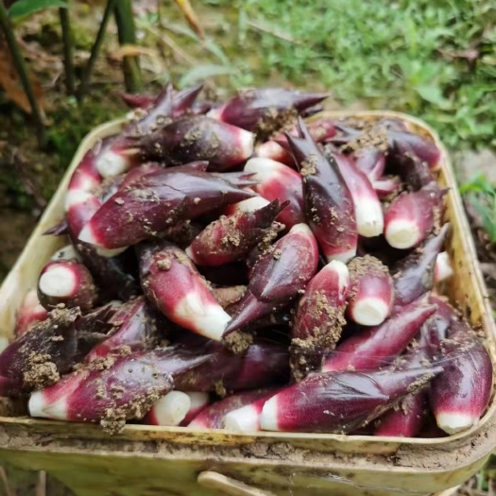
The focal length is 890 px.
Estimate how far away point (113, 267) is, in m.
0.57
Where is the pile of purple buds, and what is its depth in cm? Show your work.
Position in the image: (249, 278)
Opposite edges: (42, 274), (442, 282)
Span in the image = √((442 - 42)² + (282 - 274)²) = 400 px
True span ≈ 24.6 cm
Depth = focal length × true span / span in the image = 890 × 24.6 / 400 = 54.7 cm
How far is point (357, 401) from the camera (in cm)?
50.1
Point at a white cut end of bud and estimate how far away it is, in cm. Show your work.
Position in the image: (202, 316)
Opposite edges: (179, 301), (224, 330)
Span in the image = √((224 - 179)² + (330 - 301)²) = 54 px
True span ≈ 3.1 cm
Depth = focal length × true span / span in the image = 890 × 3.1 / 54 = 51.1 cm
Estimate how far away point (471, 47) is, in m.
0.93
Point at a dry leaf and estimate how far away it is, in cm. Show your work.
Position in the image: (129, 52)
Opposite edges: (108, 55), (154, 50)
Span in the image = √((154 - 108)² + (55 - 50)²) = 46 px
True span ≈ 3.9 cm
Depth = focal length × true span / span in the image = 890 × 3.9 / 46 = 75.5 cm
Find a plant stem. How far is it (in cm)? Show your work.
Position in the image: (67, 49)
Opposite edges: (64, 8), (71, 94)
Span in the image = √((71 - 64)² + (94 - 8)²) = 86 px
True span ≈ 7.7 cm
Depth = focal length × true span / span in the image = 890 × 7.7 / 86 = 79.7 cm
